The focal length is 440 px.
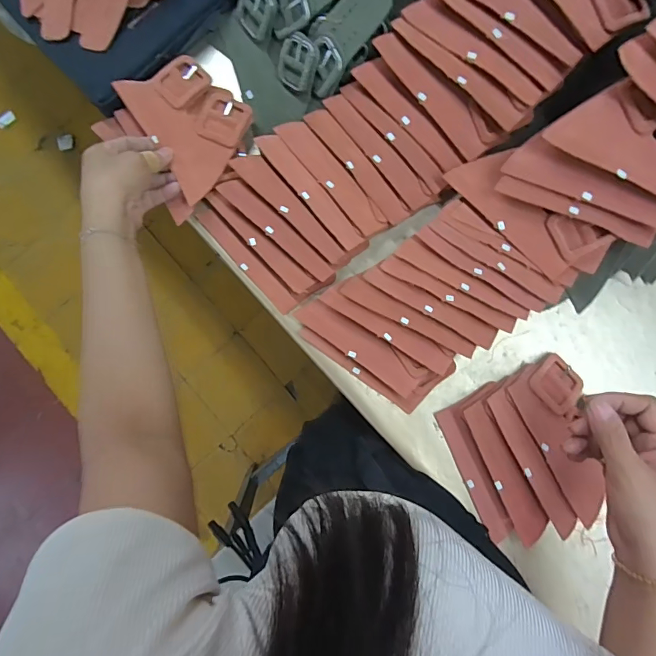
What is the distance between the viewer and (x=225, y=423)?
1.218m

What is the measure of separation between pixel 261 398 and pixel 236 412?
3.10 inches

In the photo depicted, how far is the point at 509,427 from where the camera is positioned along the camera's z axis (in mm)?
426

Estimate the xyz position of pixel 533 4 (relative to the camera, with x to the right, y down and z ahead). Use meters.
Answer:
(0.173, -0.272, 0.372)

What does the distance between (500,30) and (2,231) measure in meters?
1.424

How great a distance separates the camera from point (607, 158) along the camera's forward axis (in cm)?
36.0

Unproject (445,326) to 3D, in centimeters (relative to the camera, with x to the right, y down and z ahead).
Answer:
(11.5, -0.1, 43.4)

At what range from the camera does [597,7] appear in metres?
0.366

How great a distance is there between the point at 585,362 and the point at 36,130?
4.931ft

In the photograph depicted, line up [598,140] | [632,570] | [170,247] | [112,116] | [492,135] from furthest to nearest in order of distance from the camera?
[170,247] > [112,116] > [492,135] > [598,140] > [632,570]

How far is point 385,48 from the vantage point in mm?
410

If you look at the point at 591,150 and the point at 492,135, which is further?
the point at 492,135

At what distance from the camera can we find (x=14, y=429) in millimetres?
1279

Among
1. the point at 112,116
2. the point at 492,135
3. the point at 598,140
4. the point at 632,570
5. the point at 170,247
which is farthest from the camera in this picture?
the point at 170,247

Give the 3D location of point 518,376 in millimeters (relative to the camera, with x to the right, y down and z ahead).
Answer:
(188, 48, 437)

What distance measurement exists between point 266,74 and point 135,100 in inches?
5.47

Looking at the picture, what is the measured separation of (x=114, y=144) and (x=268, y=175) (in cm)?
15.1

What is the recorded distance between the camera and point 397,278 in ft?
1.400

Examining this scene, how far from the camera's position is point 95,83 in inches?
18.61

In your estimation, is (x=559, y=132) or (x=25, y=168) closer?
(x=559, y=132)

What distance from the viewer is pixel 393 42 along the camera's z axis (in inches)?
16.04

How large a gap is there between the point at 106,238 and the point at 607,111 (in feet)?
1.406

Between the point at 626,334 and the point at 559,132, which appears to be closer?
the point at 559,132
